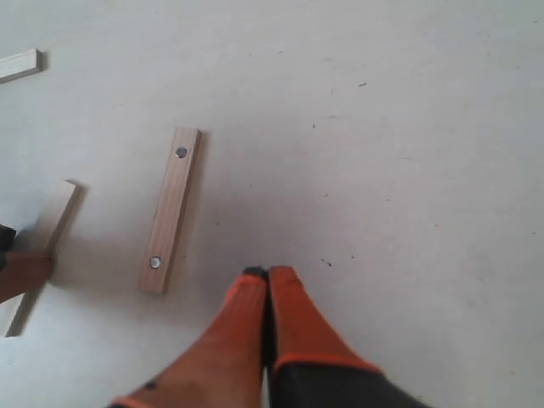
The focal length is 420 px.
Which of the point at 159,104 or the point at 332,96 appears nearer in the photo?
the point at 332,96

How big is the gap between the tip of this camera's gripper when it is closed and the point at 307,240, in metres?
0.138

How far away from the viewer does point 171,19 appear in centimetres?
32.1

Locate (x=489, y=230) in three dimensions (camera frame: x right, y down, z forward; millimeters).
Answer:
(121, 25, 234)

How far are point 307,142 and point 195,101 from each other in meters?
0.087

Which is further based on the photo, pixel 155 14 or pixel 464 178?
pixel 155 14

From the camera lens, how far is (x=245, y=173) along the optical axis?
276mm

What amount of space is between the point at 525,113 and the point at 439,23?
7.8 cm

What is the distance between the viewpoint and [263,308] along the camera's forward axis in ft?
0.303

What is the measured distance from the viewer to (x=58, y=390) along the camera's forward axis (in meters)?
0.270

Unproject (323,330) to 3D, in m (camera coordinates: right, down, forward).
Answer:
(0.011, 0.029, 0.084)

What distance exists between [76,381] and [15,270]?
8.1 cm

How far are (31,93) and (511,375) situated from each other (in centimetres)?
37.4

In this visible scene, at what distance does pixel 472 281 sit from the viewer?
23.0 cm

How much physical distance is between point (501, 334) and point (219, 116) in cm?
21.2

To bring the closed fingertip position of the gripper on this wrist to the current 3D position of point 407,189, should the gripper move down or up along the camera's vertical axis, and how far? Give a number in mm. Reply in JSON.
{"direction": "up", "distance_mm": 30}

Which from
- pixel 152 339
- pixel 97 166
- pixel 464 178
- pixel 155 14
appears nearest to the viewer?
pixel 464 178

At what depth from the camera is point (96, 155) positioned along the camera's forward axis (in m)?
0.307

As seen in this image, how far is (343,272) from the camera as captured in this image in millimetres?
247

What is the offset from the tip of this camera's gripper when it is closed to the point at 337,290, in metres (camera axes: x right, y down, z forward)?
(0.039, 0.029, 0.125)

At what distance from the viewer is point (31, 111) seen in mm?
331

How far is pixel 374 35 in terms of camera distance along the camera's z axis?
278mm

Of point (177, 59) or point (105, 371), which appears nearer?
point (105, 371)

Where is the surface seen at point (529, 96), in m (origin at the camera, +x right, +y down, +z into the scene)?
(0.150, -0.052, 0.246)

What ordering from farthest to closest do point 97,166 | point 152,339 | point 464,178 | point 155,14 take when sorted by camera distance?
point 155,14 → point 97,166 → point 152,339 → point 464,178

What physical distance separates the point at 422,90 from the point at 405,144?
0.119 ft

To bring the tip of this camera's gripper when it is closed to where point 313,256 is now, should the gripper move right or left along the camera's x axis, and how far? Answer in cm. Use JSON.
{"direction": "right", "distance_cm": 2.6}
